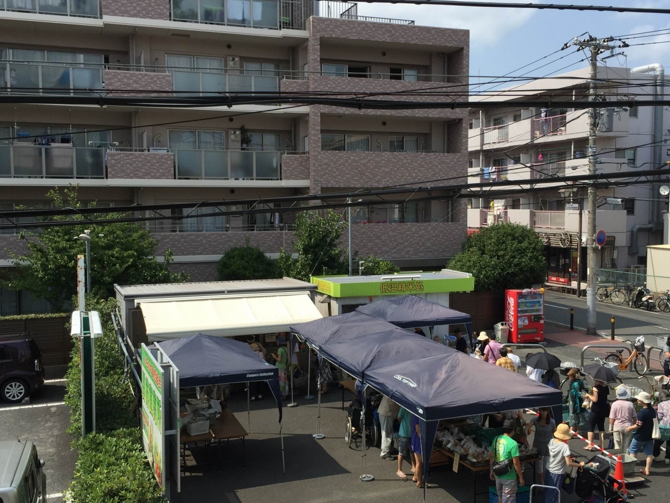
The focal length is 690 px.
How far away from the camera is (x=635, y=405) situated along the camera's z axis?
13095 millimetres

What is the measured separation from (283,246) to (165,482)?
60.4ft

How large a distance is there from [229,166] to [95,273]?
23.1 feet

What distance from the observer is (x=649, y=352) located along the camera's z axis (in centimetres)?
1914

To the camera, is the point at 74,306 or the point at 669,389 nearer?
the point at 669,389

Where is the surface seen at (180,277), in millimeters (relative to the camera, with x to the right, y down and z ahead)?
(-5131, 853, 22909)

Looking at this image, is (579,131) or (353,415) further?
(579,131)

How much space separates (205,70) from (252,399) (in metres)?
14.2

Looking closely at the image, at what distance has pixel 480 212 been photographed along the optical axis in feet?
148

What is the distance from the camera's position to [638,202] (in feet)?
138

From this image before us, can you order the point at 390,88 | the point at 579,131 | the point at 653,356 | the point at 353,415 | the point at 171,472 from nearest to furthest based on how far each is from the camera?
the point at 171,472 → the point at 353,415 → the point at 653,356 → the point at 390,88 → the point at 579,131

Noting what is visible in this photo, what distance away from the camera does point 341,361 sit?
12.9 m

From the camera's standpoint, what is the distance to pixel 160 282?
2288cm

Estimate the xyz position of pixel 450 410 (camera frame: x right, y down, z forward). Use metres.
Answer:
(1.63, 2.25, 9.62)

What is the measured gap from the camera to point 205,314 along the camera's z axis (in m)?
17.3

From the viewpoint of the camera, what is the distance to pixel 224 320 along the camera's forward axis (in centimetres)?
1715

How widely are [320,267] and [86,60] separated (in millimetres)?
12353

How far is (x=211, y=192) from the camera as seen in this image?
27389 mm

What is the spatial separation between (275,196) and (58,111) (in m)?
8.89

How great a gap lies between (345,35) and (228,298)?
1415 cm

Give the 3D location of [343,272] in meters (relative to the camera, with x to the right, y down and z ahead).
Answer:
(0.29, 0.75, 24.32)

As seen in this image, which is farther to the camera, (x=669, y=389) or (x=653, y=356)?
(x=653, y=356)

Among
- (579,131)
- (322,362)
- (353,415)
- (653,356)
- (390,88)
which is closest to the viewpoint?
(353,415)
